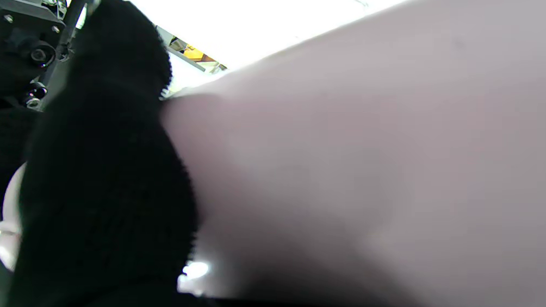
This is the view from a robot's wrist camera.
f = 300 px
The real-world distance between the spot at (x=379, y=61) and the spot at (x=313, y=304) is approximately 2in.
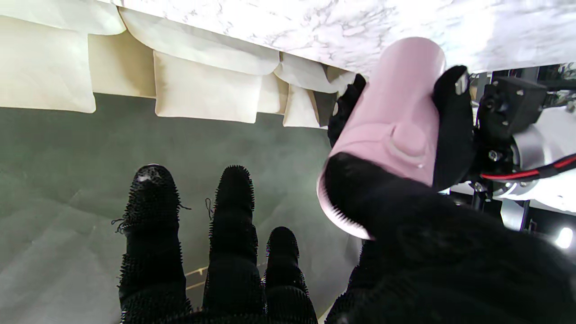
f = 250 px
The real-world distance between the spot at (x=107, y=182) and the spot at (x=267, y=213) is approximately 20in.
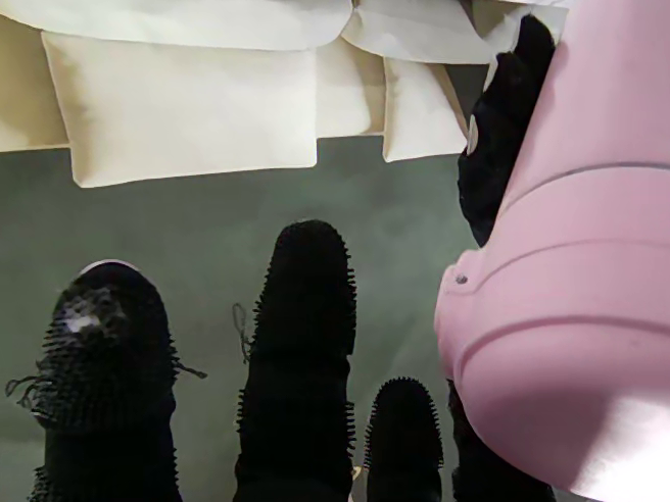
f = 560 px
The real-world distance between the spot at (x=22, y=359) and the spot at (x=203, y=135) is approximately 12in.
